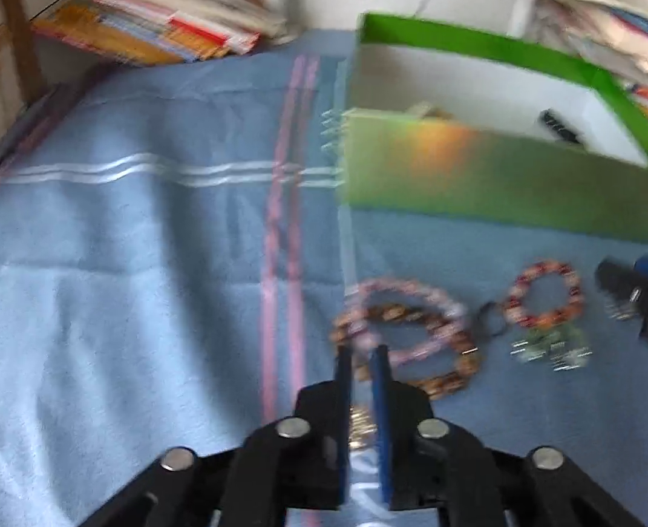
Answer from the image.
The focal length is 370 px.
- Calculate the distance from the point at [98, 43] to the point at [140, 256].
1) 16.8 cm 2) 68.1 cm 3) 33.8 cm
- 3
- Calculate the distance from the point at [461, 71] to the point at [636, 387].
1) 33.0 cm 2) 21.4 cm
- 1
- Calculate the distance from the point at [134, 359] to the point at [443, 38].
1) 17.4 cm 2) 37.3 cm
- 2
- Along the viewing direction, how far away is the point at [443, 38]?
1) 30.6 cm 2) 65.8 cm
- 1
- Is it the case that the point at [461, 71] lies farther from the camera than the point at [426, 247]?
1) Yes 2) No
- 1
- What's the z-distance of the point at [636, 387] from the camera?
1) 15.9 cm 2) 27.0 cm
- 1
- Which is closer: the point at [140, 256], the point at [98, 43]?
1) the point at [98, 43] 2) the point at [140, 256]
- 2
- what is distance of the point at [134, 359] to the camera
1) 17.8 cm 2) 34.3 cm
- 1
